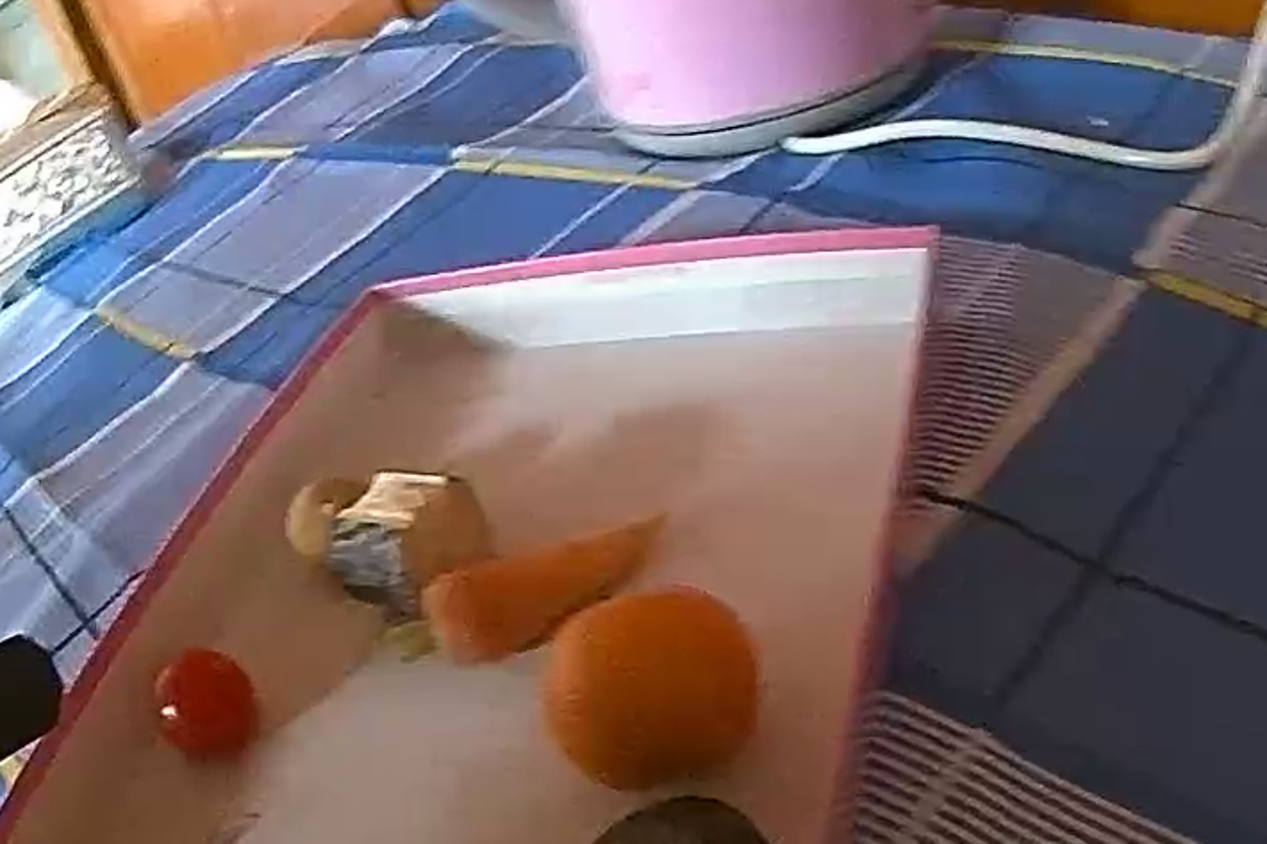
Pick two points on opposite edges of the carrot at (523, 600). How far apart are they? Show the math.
Physical size ≈ 5.0 cm
Opposite edges: (430, 623), (642, 573)
Apparent size = √((642 - 430)² + (623 - 573)²) = 218 px
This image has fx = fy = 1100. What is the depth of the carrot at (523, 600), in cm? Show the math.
Distance from the camera = focal length · physical size / apparent size = 1100 · 5.0 / 218 = 25.2 cm
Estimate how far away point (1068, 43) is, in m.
0.43
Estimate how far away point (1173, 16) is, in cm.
44.7
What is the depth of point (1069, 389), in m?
0.27
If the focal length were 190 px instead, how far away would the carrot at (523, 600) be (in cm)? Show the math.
Distance from the camera = focal length · physical size / apparent size = 190 · 5.0 / 218 = 4.4 cm
